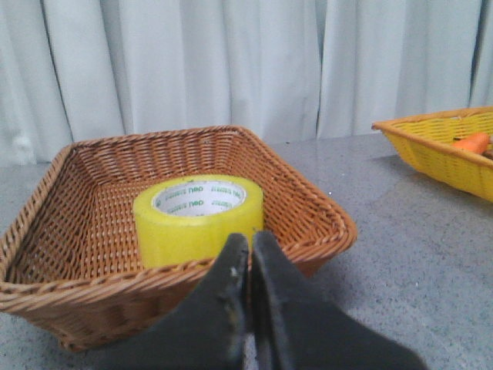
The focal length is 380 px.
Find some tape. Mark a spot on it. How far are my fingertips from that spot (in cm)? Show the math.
Where the fingertips would meet: at (245, 277), depth ~ 11.6 cm
Tape: at (197, 200), depth ~ 36.7 cm
Forward = object depth - fingertip depth = 36.7 - 11.6 = 25.1 cm
Right of the fingertips ~ -4.8 cm
Down from the fingertips ~ -0.3 cm
Straight-line distance = sqrt(forward**2 + right**2 + down**2) = sqrt(25.1**2 + (-4.8)**2 + (-0.3)**2) = 25.6 cm
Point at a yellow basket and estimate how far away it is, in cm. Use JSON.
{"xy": [421, 139], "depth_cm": 46.4}
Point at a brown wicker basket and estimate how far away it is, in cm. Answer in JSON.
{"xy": [54, 237], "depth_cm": 32.1}
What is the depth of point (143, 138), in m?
0.512
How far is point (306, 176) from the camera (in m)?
0.546
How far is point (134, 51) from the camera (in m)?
0.598
